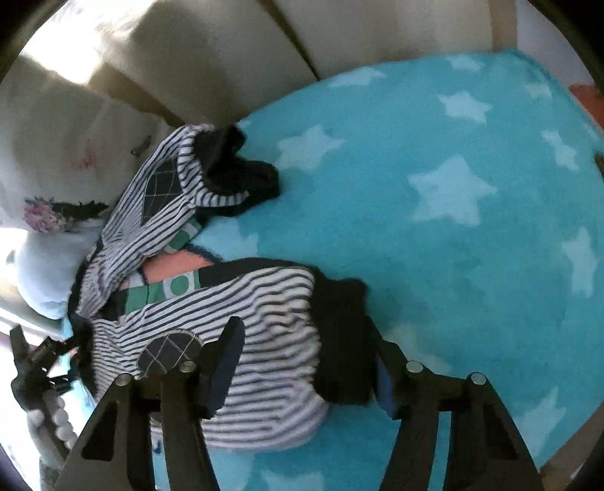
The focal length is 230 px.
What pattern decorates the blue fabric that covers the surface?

Pale, light-coloured stars

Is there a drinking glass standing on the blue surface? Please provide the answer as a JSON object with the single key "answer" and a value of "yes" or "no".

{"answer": "no"}

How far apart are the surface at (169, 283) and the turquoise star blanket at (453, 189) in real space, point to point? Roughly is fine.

24 centimeters

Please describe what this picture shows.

A black gripper is positioned over a black-and-white striped garment with dark cuffs and patches, which lies on a blue star-patterned fabric beside light-coloured cushions.

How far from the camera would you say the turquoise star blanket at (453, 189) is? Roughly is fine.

12 centimeters

